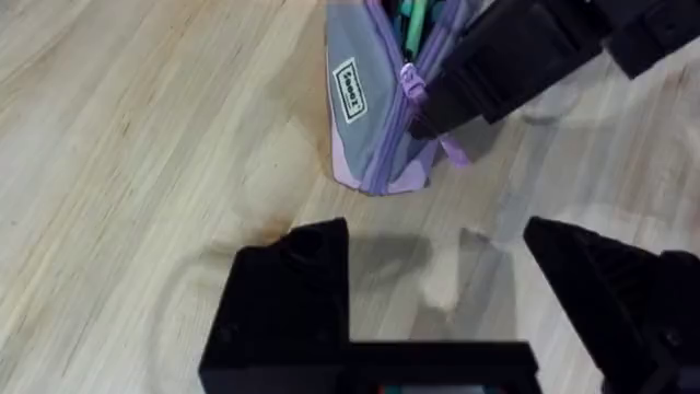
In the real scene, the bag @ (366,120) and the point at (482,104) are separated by 9.8 cm, point to point.
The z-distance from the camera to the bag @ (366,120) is 25.6 cm.
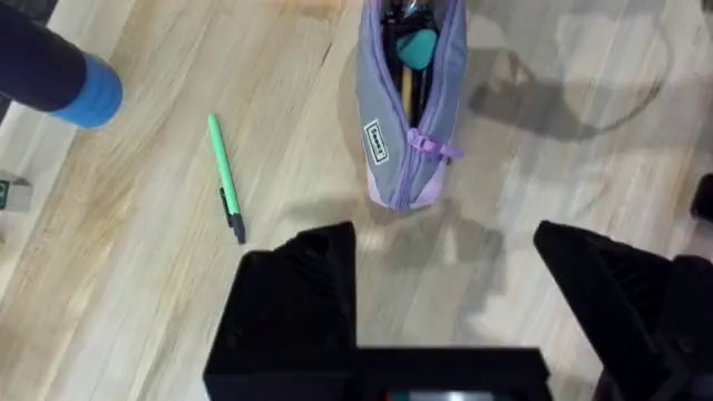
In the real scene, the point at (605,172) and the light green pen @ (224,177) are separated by 39.7 cm, point to point.
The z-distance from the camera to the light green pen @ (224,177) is 42.9 cm.
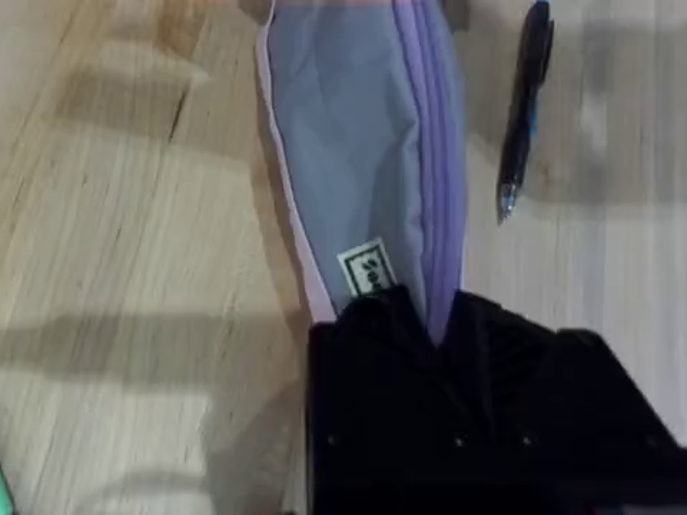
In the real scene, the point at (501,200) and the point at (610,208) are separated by 7.2 cm, point to point.
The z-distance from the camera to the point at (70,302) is 22.9 cm.
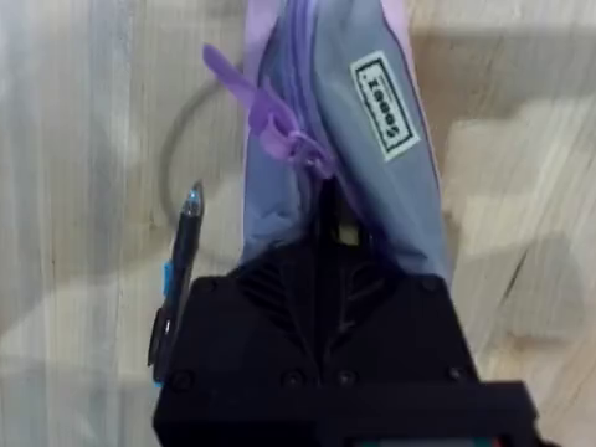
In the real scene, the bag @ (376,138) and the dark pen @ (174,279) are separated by 16.2 cm, point to point.
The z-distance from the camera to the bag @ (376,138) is 17.8 cm.
